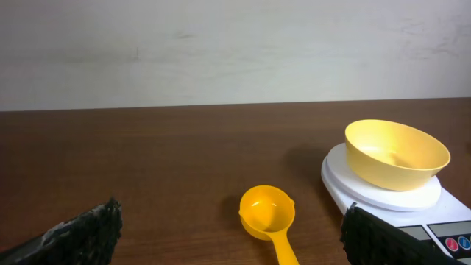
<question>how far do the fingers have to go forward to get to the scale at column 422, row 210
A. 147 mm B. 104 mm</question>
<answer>A</answer>
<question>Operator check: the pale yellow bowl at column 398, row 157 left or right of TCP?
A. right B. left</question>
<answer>A</answer>
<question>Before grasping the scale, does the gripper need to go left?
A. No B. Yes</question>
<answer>A</answer>
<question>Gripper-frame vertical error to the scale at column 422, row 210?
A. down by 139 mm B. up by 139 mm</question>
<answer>A</answer>
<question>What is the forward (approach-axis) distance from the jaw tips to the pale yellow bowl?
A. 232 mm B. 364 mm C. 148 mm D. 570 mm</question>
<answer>A</answer>
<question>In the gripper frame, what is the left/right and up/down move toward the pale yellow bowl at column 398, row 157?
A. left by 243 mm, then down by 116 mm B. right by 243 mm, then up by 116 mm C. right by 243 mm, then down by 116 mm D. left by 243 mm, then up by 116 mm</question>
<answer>C</answer>
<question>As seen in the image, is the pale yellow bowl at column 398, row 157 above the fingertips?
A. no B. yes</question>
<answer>B</answer>
